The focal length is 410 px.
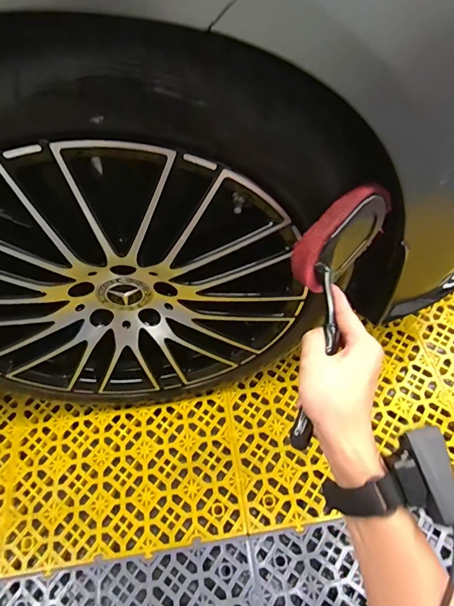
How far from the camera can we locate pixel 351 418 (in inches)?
13.03

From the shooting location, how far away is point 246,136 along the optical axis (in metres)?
0.362

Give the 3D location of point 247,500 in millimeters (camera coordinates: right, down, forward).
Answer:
(35, 328, 687)

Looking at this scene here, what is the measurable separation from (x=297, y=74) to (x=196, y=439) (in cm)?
61.1

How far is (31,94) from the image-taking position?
1.057ft

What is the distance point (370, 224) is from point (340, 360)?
175mm

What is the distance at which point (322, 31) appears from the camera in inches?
22.53

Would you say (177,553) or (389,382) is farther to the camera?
(389,382)

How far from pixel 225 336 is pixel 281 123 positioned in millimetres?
364

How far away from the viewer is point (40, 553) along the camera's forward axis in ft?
2.179

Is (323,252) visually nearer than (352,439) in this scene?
No

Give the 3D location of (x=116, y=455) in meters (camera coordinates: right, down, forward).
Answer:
(-0.198, 0.274, 0.740)

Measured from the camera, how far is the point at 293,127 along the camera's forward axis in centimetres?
37.0

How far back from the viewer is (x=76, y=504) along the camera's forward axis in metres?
0.700

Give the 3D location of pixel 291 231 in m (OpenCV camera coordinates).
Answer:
(0.072, -0.081, 0.465)

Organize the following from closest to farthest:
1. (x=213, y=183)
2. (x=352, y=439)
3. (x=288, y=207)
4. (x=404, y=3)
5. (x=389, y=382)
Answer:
(x=352, y=439) < (x=213, y=183) < (x=288, y=207) < (x=404, y=3) < (x=389, y=382)

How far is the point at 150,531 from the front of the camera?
0.671m

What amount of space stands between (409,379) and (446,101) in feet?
1.570

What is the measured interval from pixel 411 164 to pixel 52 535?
0.829m

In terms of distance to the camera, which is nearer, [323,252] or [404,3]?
[323,252]

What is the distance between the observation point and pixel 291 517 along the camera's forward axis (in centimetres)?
66.8

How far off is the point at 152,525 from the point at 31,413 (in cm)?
31.8

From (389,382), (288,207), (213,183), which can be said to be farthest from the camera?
(389,382)
